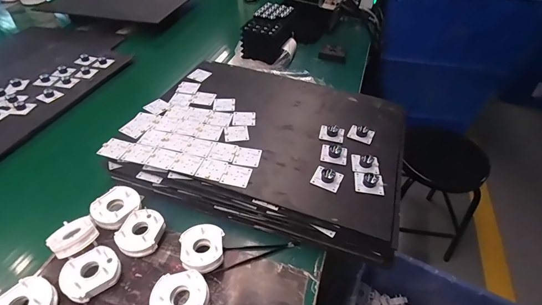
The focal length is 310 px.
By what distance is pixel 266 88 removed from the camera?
2.290ft

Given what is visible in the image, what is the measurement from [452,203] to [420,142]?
264 millimetres

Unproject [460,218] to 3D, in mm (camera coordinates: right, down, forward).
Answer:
(744, 258, 1212)

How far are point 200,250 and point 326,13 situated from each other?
0.934 metres

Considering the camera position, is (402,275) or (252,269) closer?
(252,269)

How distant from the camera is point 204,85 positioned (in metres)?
0.696

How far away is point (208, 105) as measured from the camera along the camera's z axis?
634mm

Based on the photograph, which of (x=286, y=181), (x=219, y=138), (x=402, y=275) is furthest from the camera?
(x=402, y=275)

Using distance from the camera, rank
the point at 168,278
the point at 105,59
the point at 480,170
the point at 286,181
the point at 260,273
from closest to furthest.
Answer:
the point at 168,278, the point at 260,273, the point at 286,181, the point at 105,59, the point at 480,170

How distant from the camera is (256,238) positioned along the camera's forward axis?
519 mm

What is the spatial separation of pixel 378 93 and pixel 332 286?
170.3 cm

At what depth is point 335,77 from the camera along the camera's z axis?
3.031 ft

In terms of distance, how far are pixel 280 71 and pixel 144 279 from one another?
2.009 ft

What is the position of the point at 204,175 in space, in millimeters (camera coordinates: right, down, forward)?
(-107, 37, 496)

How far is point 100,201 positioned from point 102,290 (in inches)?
5.46

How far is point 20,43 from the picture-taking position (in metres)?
0.890

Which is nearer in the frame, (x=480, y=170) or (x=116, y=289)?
(x=116, y=289)

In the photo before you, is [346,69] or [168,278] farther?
[346,69]

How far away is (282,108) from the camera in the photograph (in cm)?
65.8

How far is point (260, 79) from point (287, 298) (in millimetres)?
478

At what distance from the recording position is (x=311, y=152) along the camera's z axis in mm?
547

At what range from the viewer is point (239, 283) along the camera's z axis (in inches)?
17.28

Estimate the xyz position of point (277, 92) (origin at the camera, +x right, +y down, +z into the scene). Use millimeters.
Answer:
(16, -136, 694)
